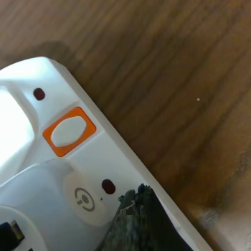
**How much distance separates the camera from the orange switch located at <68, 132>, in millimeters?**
~107 mm

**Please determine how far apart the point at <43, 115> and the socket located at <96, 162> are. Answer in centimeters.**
~3.3 cm

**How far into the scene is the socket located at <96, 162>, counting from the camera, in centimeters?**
~10.3 cm

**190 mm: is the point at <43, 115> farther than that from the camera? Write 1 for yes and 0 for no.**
0

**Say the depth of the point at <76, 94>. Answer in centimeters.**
~11.0 cm

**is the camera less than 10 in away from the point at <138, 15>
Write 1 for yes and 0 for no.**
1

